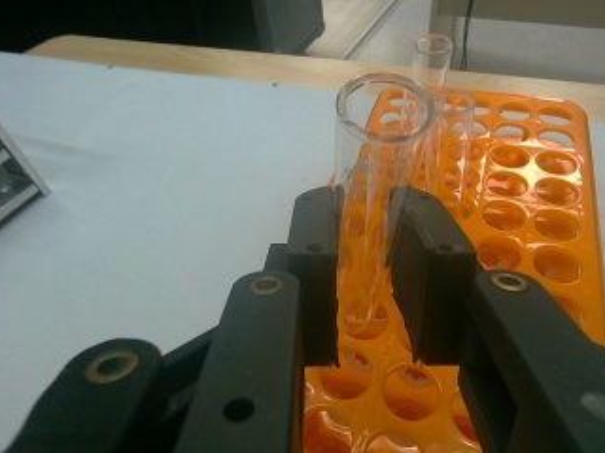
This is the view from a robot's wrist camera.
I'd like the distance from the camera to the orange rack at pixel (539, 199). It's about 0.182 meters away.
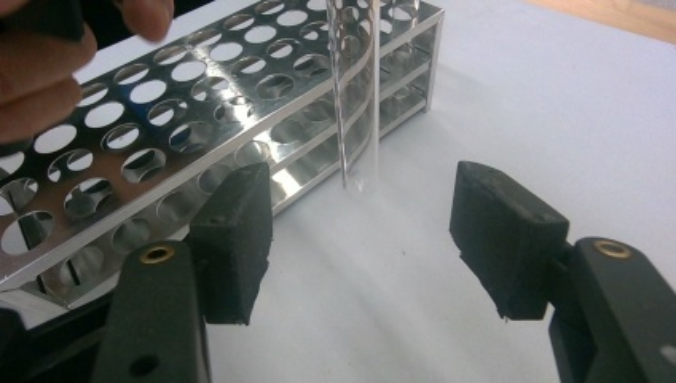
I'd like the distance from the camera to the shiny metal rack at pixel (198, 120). It's about 0.160 meters away.
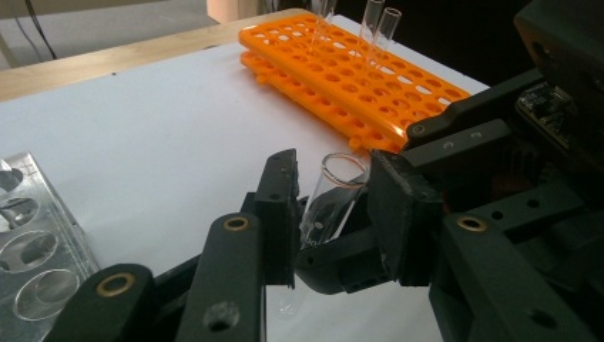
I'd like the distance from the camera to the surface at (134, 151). It's about 0.268 meters away.
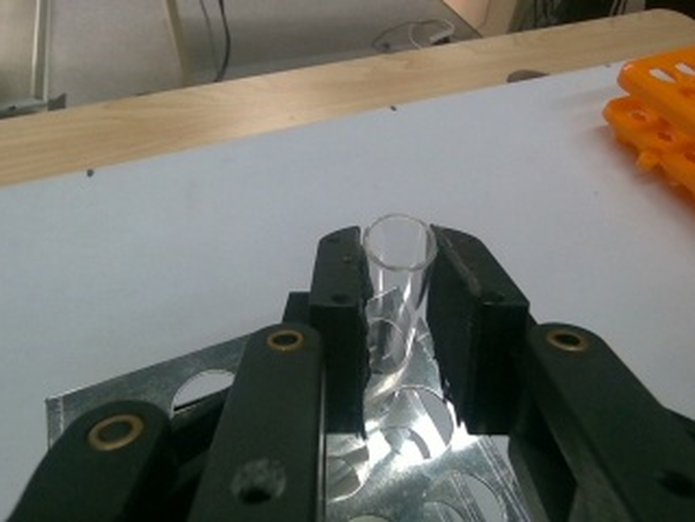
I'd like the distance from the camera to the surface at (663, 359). It's about 0.219 meters away.
